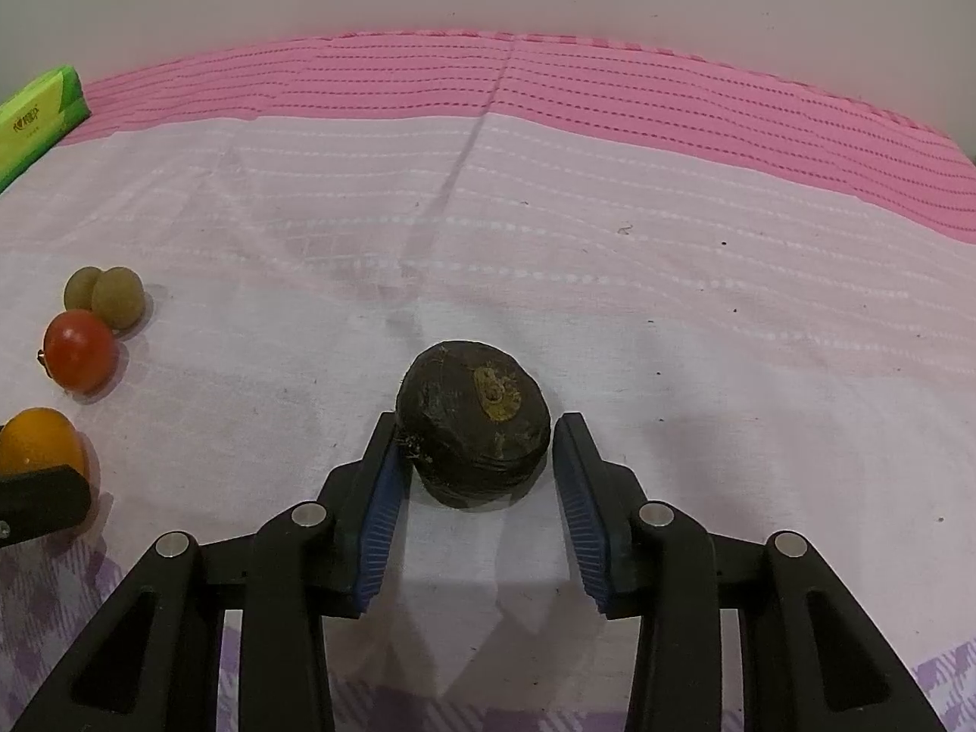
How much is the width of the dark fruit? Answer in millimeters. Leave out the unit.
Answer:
36
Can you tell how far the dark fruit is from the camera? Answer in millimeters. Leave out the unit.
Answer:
101
